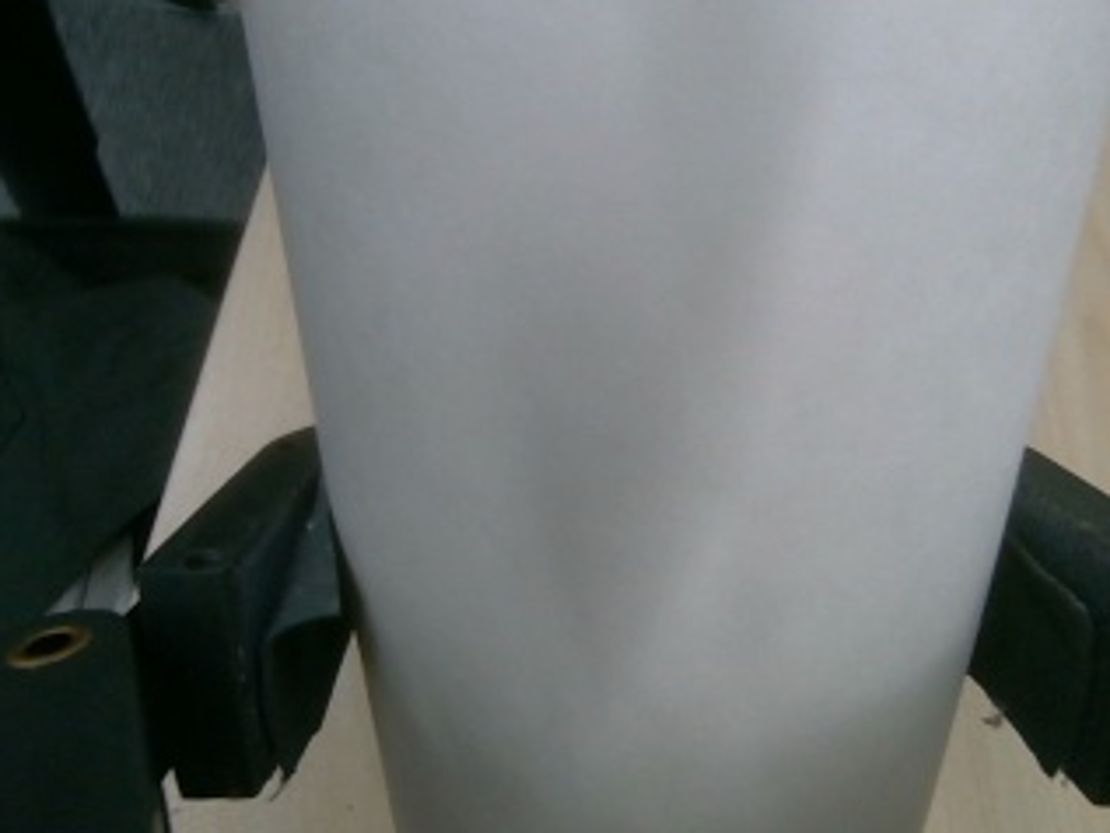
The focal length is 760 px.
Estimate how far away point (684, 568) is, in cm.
5.5
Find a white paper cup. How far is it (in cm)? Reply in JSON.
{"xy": [684, 376], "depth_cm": 4.9}
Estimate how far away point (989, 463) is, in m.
0.060
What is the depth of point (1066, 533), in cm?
7.2
